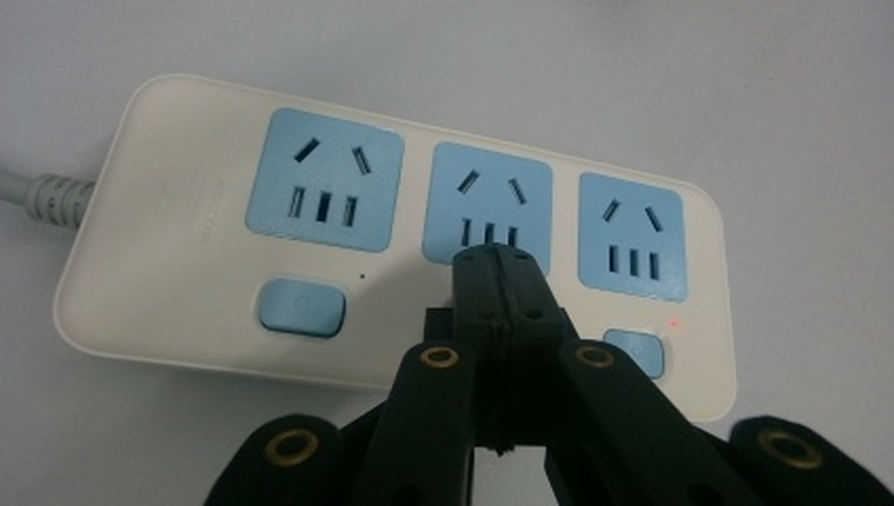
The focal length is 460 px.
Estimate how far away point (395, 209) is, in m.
0.115
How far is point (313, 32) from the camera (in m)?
0.159
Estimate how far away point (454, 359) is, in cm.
7.0
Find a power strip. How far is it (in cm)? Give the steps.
Position in the image: (287, 209)
Edge pixels: (90, 209), (726, 287)
Size in the image = √((726 − 90)² + (287 − 209)²) = 641 px
Actual size ≈ 16.4 cm
Distance from the camera = focal length × actual size ÷ size in the image = 460 × 16.4 ÷ 641 = 11.8 cm
